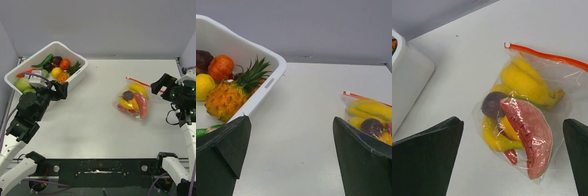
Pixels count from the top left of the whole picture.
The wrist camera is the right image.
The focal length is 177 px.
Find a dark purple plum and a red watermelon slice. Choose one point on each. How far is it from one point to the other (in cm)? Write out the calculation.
Dark purple plum: pixel (492, 104), depth ≈ 35.1 cm
Red watermelon slice: pixel (529, 136), depth ≈ 30.8 cm
Offset in the image plane ≈ 8.9 cm
Depth offset = 35.1 - 30.8 = 4.3 cm
Straight-line distance = √(offset in the image plane² + depth offset²) = √(8.9² + 4.3²) = 9.9 cm
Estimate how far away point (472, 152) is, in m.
0.455
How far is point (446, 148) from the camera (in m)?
0.115
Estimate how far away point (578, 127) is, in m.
0.114
